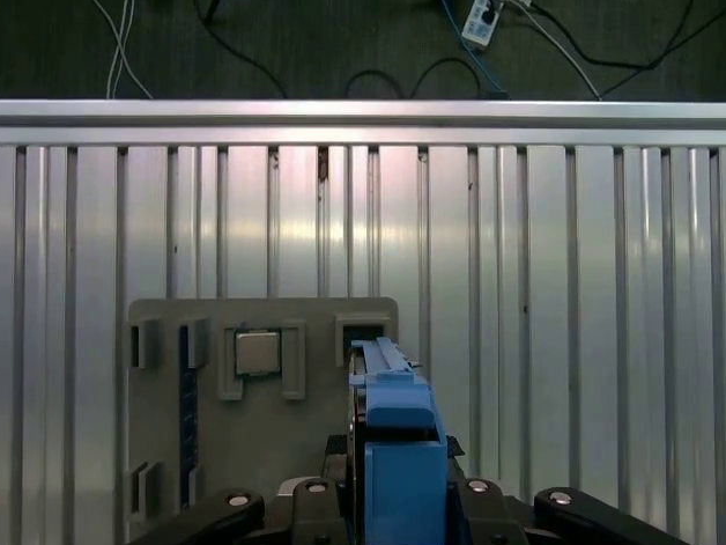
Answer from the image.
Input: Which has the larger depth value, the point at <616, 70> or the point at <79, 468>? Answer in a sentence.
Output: Out of the point at <616, 70> and the point at <79, 468>, the one further from the camera is the point at <616, 70>.
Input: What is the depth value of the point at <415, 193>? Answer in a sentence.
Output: The point at <415, 193> lies at roughly 14.5 inches from the camera.
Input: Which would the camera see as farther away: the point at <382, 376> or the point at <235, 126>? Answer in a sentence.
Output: Of the two, the point at <382, 376> and the point at <235, 126>, the farther is the point at <235, 126>.
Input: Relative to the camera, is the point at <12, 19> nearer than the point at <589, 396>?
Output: no
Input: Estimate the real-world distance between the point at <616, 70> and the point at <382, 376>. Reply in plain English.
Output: Straight-line distance, the point at <616, 70> to the point at <382, 376>: 56.6 inches.
